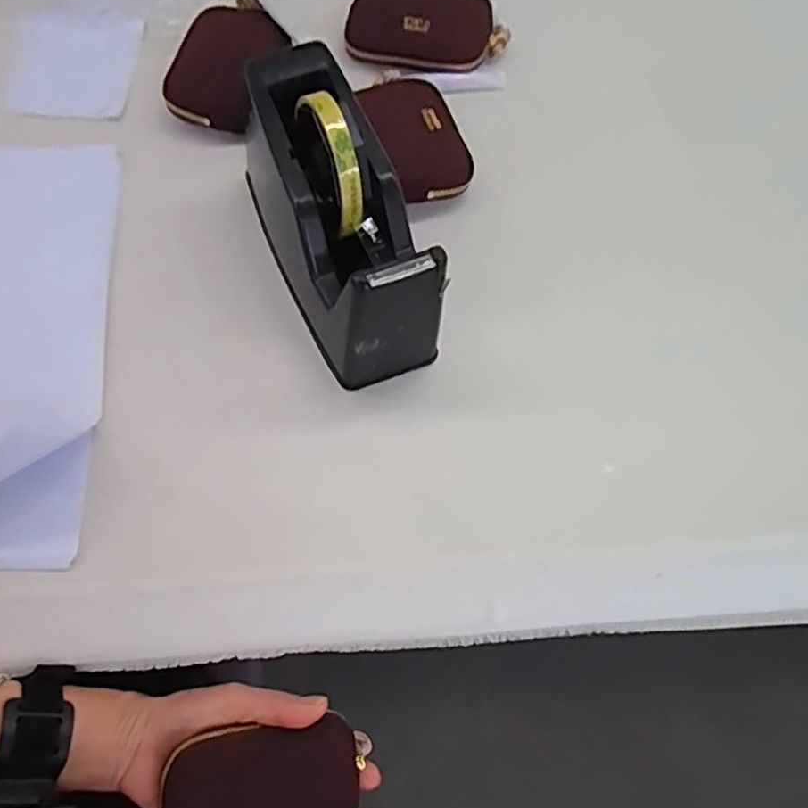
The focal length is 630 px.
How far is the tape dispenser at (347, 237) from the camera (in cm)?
40.7
